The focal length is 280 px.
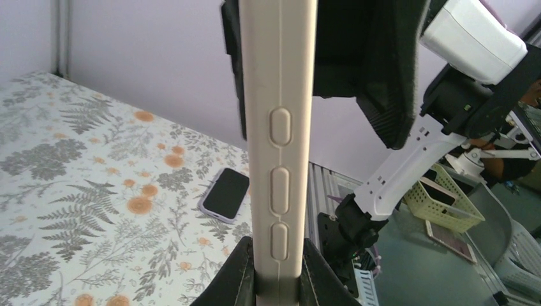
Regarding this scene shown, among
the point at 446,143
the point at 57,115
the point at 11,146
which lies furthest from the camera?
the point at 57,115

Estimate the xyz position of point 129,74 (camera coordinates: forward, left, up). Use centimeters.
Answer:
(73.0, 37.9, 20.6)

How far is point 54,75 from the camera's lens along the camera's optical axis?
677 mm

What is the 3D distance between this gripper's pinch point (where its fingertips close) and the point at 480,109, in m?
0.398

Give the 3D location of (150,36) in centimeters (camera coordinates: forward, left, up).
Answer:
(67.6, 29.8, 28.7)

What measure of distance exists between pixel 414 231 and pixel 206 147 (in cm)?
62.9

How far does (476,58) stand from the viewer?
30.9 centimetres

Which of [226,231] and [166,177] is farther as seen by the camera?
[166,177]

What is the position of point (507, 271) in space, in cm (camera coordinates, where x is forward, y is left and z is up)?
(86.0, -74.1, -37.4)

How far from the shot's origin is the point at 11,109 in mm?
541

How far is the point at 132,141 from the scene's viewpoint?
608 millimetres

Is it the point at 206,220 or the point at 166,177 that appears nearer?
the point at 206,220

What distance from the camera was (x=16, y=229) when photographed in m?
0.381

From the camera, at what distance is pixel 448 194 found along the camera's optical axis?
89.6 cm

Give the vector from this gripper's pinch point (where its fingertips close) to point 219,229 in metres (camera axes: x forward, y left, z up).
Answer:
(0.429, 0.102, -0.112)

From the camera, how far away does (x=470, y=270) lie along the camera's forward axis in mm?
750

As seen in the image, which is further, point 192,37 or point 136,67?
point 136,67

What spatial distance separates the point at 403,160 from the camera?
45.0 cm

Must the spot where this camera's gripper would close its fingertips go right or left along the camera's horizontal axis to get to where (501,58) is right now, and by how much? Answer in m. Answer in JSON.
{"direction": "right", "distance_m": 0.264}

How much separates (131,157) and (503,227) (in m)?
1.106

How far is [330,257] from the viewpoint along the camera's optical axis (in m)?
0.562

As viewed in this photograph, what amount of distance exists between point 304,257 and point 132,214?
18.66 inches

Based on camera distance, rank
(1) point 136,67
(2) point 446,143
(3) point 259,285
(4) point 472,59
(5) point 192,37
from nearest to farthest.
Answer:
(3) point 259,285, (4) point 472,59, (2) point 446,143, (5) point 192,37, (1) point 136,67

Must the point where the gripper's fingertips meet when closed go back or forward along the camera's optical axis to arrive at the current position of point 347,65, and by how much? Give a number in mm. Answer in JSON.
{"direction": "forward", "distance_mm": 46}

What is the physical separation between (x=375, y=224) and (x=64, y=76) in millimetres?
843

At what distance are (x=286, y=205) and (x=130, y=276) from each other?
42.5 cm

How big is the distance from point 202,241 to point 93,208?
18.7 centimetres
